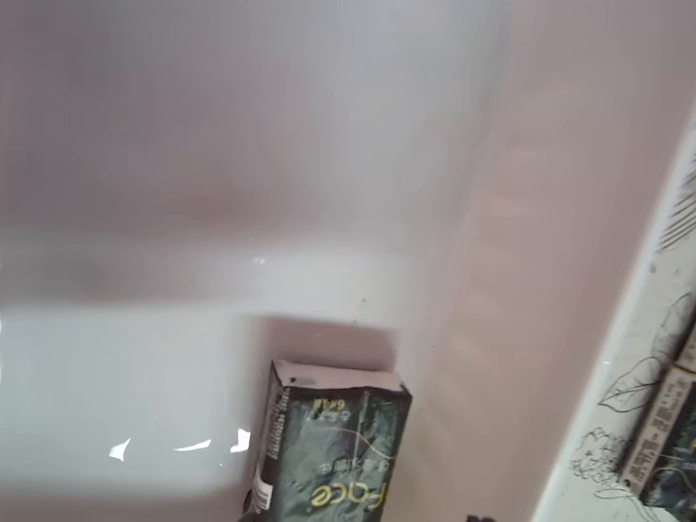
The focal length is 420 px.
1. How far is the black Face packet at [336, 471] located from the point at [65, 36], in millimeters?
137 millimeters
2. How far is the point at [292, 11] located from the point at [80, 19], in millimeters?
54 millimeters
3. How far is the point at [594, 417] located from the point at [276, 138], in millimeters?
189 millimeters
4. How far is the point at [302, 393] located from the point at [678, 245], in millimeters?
180 millimeters
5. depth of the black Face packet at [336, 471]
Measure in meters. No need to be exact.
0.13 meters
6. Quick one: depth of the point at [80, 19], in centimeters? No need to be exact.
12 centimeters
